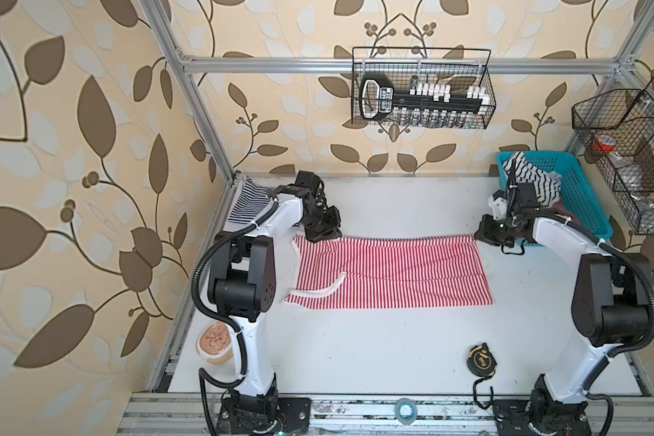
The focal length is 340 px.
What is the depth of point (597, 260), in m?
0.513
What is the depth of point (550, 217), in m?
0.685
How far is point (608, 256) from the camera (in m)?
0.533
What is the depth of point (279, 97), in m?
1.028
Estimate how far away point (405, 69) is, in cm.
92.4
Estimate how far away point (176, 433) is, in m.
0.739
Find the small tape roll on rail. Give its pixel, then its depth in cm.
(406, 411), 76.6 cm
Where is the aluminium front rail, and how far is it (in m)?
(145, 418), 0.765 m
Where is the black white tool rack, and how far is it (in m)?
(420, 103), 0.851 m
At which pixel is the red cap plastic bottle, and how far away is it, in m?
(626, 167), 0.715 m
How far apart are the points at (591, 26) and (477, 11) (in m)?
0.300
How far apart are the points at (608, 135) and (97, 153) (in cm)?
118.7
